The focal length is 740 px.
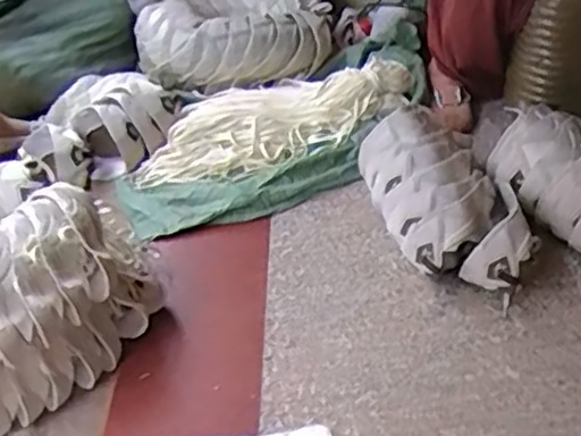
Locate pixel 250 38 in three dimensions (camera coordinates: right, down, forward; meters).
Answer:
(-0.078, -0.353, 1.476)

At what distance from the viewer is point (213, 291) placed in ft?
3.962

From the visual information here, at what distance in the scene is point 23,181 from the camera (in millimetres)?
1156

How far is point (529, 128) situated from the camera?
1180mm

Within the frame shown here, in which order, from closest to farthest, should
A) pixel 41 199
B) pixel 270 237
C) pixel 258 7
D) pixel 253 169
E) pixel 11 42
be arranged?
pixel 41 199
pixel 270 237
pixel 253 169
pixel 258 7
pixel 11 42

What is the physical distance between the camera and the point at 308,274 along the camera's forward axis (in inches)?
47.05

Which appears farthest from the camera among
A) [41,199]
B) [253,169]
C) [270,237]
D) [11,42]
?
[11,42]

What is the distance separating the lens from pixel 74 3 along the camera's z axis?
5.371 feet

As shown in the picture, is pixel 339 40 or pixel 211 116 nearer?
pixel 211 116

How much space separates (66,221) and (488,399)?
2.050 ft

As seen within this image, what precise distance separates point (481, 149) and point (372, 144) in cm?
25.9

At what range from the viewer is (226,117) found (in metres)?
1.434

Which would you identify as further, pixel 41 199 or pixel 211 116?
pixel 211 116

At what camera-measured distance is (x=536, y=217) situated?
1.175 metres

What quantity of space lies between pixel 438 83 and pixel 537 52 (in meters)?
0.205

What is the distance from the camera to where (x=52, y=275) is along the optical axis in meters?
1.020

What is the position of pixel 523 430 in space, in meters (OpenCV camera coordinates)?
(0.300, 0.274, 0.930)

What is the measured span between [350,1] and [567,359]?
108.8 centimetres

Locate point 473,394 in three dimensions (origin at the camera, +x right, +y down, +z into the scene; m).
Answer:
(0.248, 0.239, 0.984)

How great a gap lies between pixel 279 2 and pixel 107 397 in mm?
915

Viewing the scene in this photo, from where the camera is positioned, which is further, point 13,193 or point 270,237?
point 270,237

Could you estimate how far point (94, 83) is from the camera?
59.50 inches

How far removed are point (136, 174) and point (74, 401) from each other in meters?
0.511
